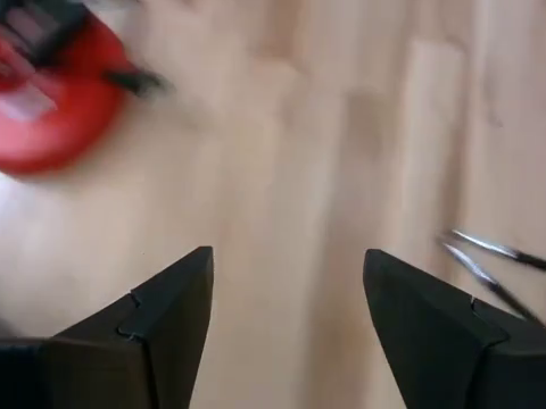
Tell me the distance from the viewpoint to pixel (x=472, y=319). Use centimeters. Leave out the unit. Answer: 6.6
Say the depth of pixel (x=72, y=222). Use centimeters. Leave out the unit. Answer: 27.1
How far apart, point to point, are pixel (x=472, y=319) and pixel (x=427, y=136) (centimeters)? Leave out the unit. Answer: 22.1
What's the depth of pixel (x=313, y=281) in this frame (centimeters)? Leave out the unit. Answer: 24.2
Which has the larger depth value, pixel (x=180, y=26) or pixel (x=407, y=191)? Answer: pixel (x=180, y=26)
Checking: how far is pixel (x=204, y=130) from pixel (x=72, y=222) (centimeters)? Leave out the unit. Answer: 12.2
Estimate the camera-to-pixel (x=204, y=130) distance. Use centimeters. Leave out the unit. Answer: 28.2
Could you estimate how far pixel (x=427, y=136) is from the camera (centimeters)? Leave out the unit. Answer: 26.3
